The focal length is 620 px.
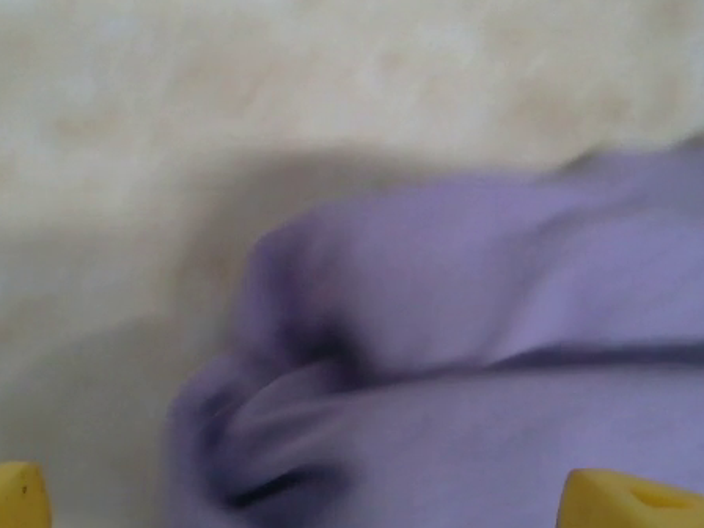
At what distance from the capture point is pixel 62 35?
24.5 centimetres

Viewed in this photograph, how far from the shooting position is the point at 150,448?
0.199 metres

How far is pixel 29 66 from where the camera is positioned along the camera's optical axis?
234 mm

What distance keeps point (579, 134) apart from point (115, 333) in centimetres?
27.0

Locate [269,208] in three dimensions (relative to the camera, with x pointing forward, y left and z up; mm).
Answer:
(254, 34, 23)

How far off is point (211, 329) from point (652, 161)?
10.76 inches

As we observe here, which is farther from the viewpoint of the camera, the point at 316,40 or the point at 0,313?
the point at 316,40

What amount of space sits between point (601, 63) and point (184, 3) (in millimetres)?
252

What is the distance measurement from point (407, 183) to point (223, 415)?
0.467 feet

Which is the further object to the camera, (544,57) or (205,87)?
(544,57)

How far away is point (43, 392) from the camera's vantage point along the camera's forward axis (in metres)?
0.192

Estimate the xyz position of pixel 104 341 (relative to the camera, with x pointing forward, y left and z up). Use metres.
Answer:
(0.206, 0.085, -0.027)

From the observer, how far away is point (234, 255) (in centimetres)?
23.9

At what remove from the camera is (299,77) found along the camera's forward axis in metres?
0.288

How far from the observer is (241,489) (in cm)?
17.9

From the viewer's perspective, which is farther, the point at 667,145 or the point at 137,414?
the point at 667,145

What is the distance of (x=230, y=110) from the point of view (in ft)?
0.868

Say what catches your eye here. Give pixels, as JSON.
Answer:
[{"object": "t-shirt", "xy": [483, 426]}]
